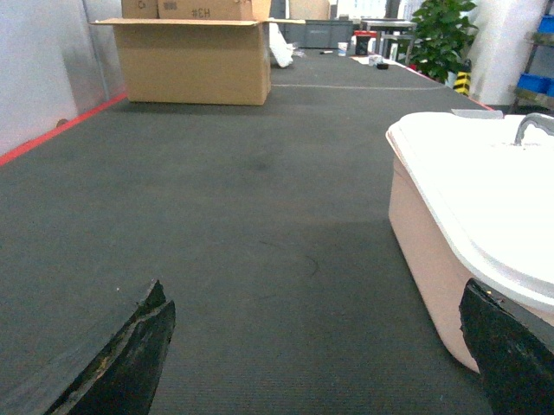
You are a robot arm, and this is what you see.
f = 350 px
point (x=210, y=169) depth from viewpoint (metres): 0.704
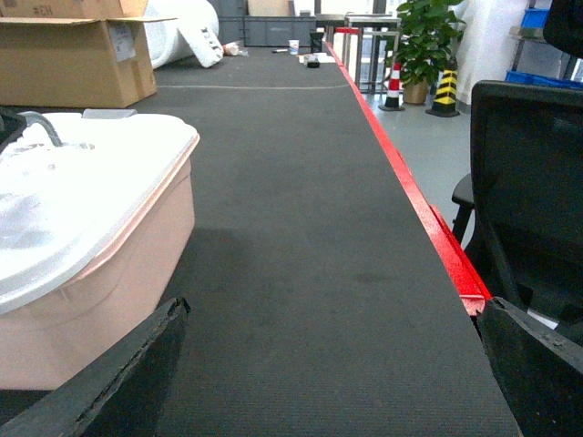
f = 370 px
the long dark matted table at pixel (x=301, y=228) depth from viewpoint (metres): 0.551
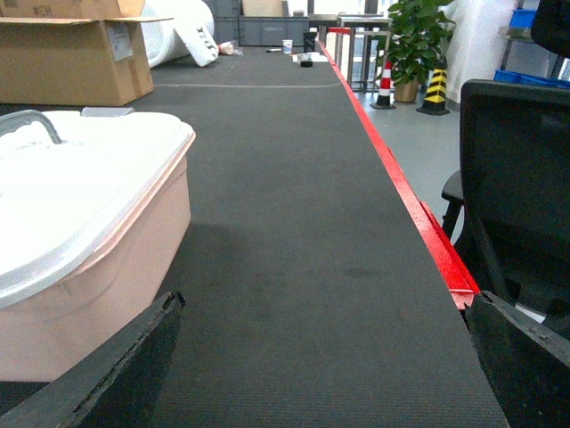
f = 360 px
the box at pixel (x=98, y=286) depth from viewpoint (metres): 0.260
